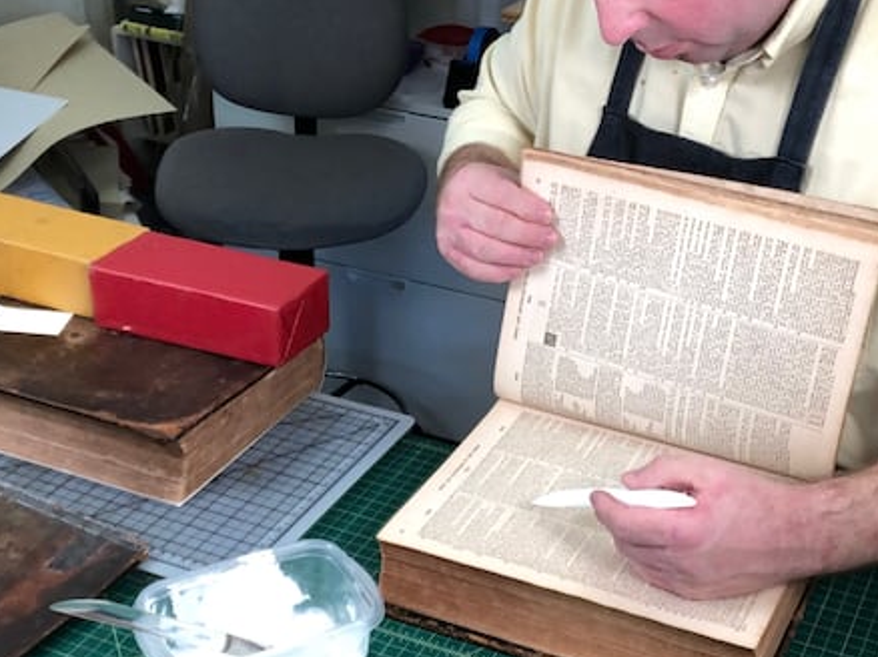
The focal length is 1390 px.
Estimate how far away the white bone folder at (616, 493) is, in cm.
106.0
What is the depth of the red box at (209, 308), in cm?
135.0
